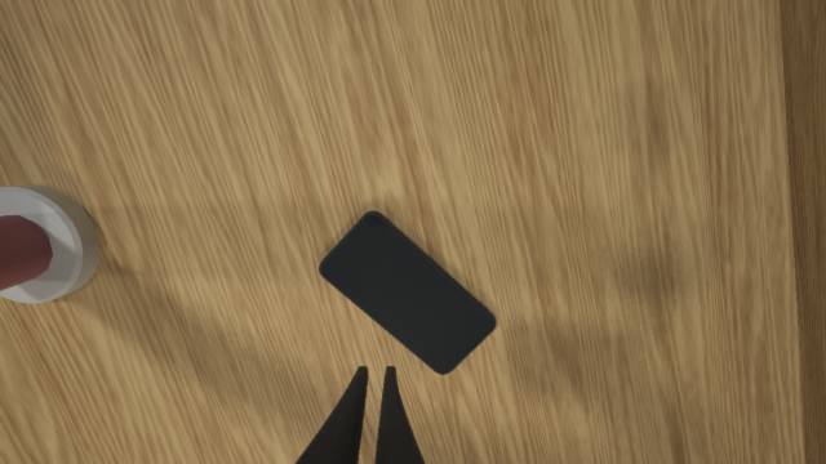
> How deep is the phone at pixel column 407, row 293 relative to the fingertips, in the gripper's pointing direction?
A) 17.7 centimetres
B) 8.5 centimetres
A
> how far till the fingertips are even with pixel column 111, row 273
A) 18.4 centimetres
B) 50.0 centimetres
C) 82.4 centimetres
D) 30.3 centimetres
A
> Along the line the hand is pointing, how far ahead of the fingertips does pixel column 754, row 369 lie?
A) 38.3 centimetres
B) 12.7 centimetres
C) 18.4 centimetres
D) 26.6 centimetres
C
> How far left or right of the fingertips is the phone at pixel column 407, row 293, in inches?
Right: 0.4 inches
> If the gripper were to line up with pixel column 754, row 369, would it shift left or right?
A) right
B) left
A
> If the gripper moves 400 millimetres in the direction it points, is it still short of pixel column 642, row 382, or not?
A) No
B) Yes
A
